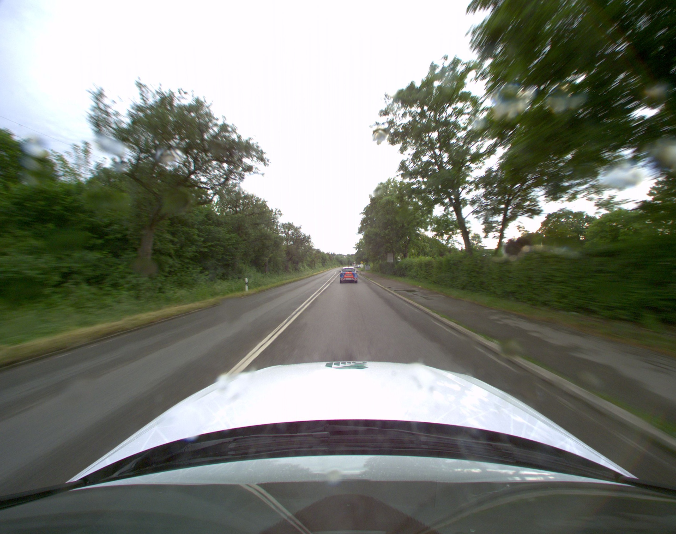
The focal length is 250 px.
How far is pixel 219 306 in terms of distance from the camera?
10725 mm

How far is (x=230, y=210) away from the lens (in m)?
24.3

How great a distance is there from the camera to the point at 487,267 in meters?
11.5

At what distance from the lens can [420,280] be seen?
1933cm

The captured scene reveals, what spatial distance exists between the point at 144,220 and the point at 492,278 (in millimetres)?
17172

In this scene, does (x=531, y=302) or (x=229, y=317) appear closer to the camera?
(x=229, y=317)

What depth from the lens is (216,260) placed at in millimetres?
19007

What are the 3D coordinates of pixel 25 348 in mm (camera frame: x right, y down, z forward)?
(-5981, 1544, 4765)

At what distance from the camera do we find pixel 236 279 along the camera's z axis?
68.9ft

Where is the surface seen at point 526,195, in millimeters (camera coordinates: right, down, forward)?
(9112, -3405, 12532)

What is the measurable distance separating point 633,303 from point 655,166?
351 centimetres

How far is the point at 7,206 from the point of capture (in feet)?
34.1

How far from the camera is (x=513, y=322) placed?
239 inches

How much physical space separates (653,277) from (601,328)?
1570mm

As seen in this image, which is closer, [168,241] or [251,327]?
[251,327]

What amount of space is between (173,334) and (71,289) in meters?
7.20

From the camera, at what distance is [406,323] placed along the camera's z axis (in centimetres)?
663

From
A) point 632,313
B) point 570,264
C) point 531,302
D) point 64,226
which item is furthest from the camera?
point 64,226

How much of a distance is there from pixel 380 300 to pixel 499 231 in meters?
8.25

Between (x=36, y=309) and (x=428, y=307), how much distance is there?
41.1 feet

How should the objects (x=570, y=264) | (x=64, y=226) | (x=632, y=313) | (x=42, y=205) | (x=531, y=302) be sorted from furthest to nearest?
(x=64, y=226) → (x=42, y=205) → (x=531, y=302) → (x=570, y=264) → (x=632, y=313)

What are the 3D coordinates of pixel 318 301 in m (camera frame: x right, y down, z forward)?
(-1.04, 1.49, 10.73)

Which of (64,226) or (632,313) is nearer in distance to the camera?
(632,313)
